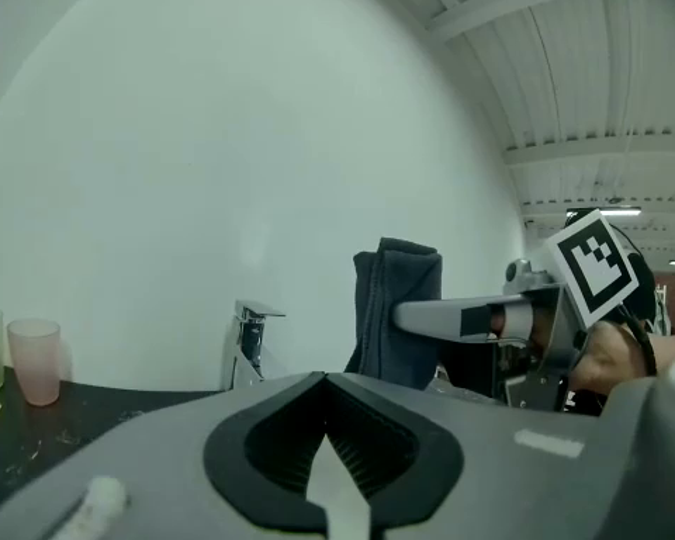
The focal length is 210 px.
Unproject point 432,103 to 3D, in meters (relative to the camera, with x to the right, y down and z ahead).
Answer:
(0.478, -0.812, 0.852)

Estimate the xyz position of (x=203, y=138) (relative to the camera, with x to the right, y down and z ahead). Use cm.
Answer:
(-22.3, -22.7, 28.6)

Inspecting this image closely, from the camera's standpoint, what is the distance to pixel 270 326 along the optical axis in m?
0.383

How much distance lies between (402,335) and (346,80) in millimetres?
683

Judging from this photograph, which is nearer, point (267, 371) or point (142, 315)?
point (142, 315)

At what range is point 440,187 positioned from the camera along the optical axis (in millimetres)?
839

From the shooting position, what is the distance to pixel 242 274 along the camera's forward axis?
346 mm

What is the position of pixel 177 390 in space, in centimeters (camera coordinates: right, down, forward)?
(-26.2, 20.2, 26.7)

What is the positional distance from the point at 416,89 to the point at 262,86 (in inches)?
30.78

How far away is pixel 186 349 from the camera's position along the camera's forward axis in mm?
283

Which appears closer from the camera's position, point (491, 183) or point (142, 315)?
point (142, 315)

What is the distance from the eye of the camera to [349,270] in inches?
19.86

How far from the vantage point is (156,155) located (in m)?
0.241

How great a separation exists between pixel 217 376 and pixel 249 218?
0.941ft

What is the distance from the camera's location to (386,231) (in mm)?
591

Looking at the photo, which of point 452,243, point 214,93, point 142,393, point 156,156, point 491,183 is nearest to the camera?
point 142,393

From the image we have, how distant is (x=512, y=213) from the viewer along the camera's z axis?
2114 mm

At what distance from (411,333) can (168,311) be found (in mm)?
337

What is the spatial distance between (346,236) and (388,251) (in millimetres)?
332

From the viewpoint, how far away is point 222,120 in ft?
0.998

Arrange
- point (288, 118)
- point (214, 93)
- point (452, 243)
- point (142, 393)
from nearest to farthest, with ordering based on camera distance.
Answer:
1. point (142, 393)
2. point (214, 93)
3. point (288, 118)
4. point (452, 243)

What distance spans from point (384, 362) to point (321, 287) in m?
0.298

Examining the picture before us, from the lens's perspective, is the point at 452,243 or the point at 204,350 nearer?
the point at 204,350
